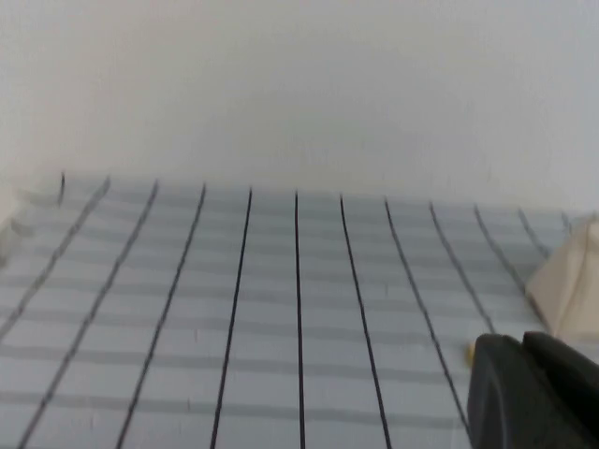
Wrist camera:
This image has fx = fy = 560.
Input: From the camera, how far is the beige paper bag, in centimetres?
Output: 42.2cm
